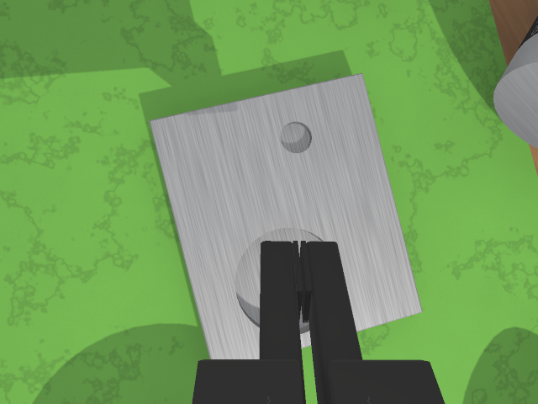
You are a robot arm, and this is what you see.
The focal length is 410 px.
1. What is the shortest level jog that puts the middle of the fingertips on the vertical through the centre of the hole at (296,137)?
About 4.1 cm.
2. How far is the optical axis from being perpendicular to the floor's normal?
About 83 degrees.
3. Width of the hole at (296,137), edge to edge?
About 1.2 cm.
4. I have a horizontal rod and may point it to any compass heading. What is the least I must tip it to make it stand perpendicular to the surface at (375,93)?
About 90 degrees.
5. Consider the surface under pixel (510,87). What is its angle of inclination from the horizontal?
About 90 degrees.
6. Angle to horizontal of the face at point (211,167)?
About 0 degrees.
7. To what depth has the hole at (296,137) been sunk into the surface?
About 0.4 cm.
